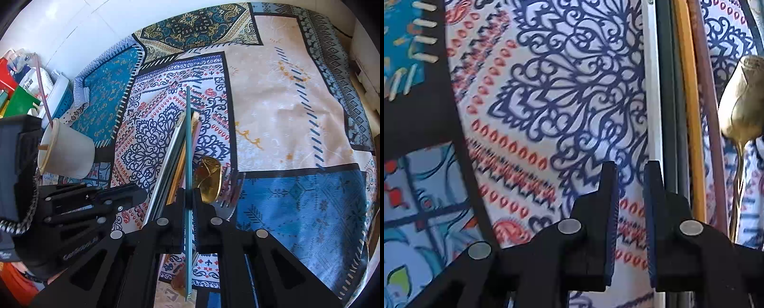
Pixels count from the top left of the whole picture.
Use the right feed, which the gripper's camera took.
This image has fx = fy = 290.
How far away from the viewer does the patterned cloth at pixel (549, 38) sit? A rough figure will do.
13 centimetres

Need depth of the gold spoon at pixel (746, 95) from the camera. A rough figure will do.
13 centimetres

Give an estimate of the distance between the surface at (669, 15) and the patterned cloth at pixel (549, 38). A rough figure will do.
7 centimetres

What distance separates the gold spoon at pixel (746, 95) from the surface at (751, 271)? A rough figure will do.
10 centimetres

